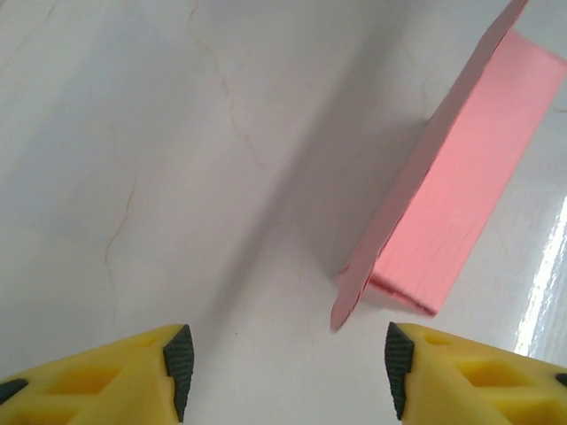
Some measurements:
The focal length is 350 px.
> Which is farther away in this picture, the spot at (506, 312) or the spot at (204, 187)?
That would be the spot at (204, 187).
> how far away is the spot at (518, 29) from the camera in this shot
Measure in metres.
The camera is 0.297 metres from the spot at (518, 29).
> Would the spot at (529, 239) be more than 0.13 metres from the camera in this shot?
yep
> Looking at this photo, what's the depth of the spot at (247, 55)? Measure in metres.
It's roughly 0.331 metres from the lens.
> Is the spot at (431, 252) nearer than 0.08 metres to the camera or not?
nope
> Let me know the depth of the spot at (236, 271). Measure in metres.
It's 0.274 metres away.
